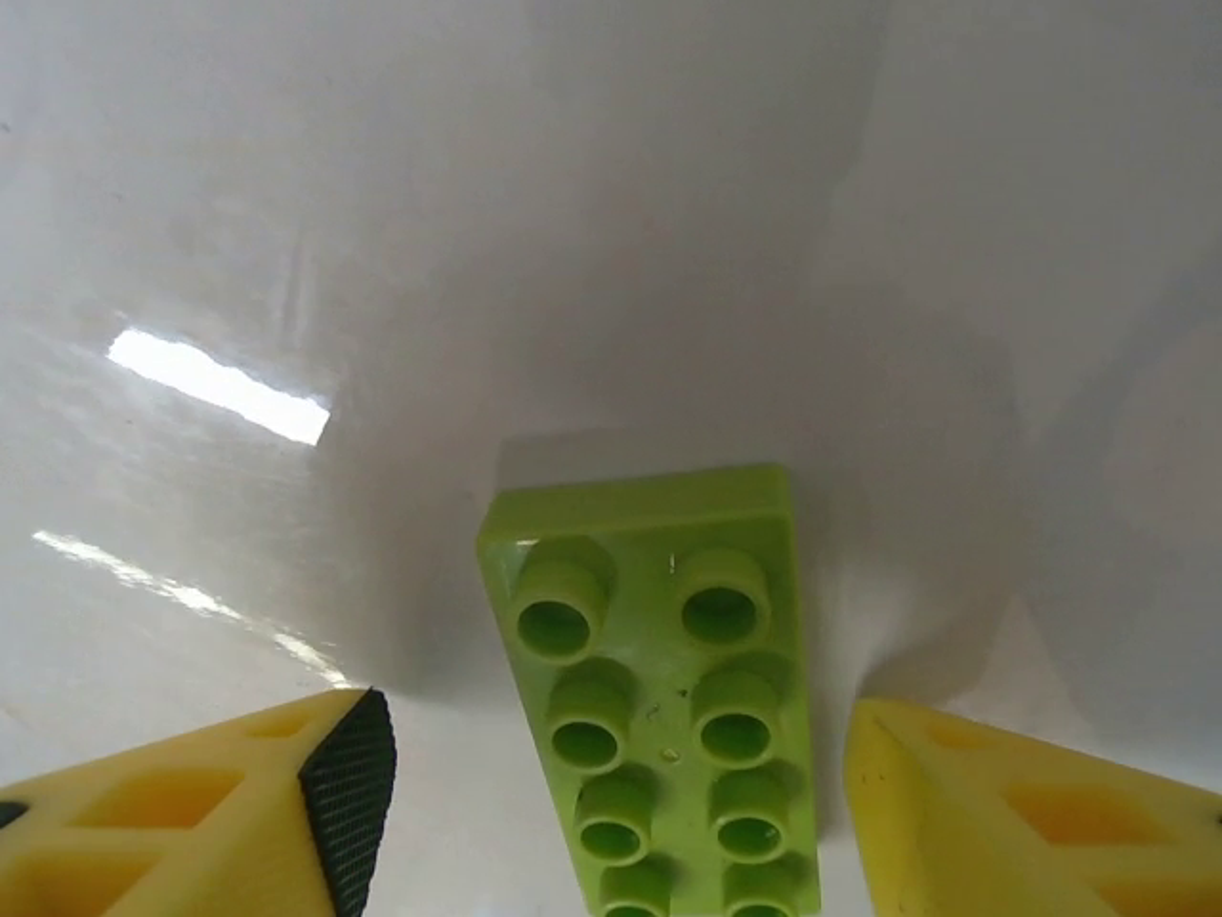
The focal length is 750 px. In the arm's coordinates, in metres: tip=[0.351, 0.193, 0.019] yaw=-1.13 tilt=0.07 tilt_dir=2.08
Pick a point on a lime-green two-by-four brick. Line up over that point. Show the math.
Lime-green two-by-four brick: pixel (659, 698)
Where the gripper would land: (618, 727)
Offset right in the picture ≈ 0.004 m
Offset up in the picture ≈ 0.011 m
Picture right, in the arm's axes = (cos(yaw), sin(yaw)) = (cos(-1.13), sin(-1.13)) = (0.427, -0.904)
Picture up, in the arm's axes = (-sin(yaw), cos(yaw)) = (0.904, 0.427)
Move = offset right × picture right + offset up × picture up = 0.004 × (0.427, -0.904) + 0.011 × (0.904, 0.427) = (0.012, 0.001) m
Target = tip + move = (0.351, 0.193) + (0.012, 0.001) = (0.363, 0.194) m
Distance to move = √(0.012² + 0.001²) = 0.012 m
Lined up before the move (within 0.02 m)? 0.012 < 0.02, so yes
